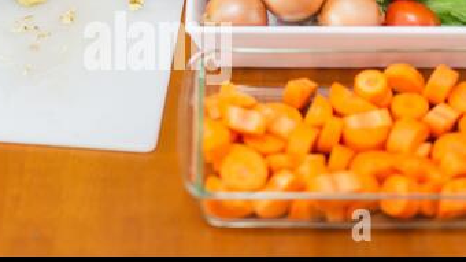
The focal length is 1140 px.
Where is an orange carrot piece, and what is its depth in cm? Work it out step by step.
Position in the image: (243, 169)
Endpoints: (224, 159), (266, 180)
Span in the image = sqrt((266 - 224)^2 + (180 - 159)^2) = 47 px
Actual span: about 4.5 cm
Distance from the camera = focal length * actual span / span in the image = 1140 * 4.5 / 47 = 109.1 cm
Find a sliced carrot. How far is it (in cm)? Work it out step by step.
Position in the image: (368, 129)
Endpoints: (344, 140), (392, 120)
Span in the image = sqrt((392 - 344)^2 + (140 - 120)^2) = 52 px
Actual span: about 5.1 cm
Distance from the camera = focal length * actual span / span in the image = 1140 * 5.1 / 52 = 111.8 cm
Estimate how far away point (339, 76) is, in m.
1.229
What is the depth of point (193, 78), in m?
1.172
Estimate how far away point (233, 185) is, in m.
1.078
